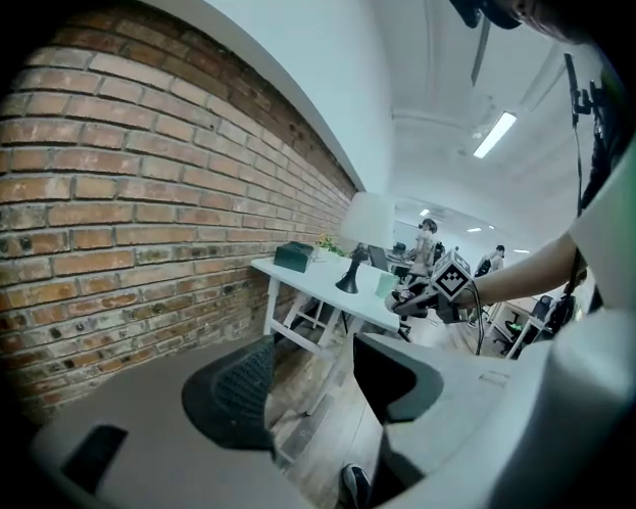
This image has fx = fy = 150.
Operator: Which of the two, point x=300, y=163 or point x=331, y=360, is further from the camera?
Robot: point x=300, y=163
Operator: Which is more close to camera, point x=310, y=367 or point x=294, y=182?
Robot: point x=294, y=182
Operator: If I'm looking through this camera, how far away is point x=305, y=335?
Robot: 1306 millimeters
